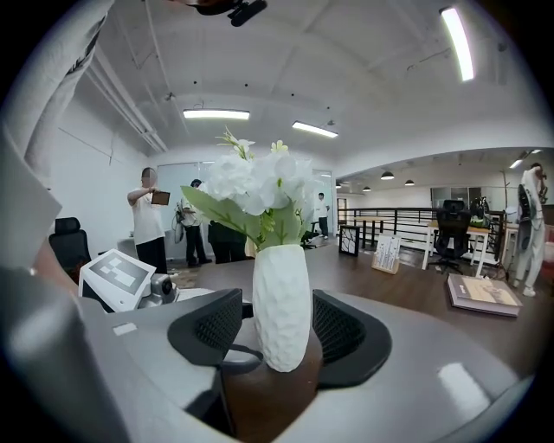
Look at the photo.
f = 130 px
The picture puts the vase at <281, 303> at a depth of 12 centimeters.
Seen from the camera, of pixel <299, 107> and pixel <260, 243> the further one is pixel <299, 107>.
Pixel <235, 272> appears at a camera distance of 51 centimeters.
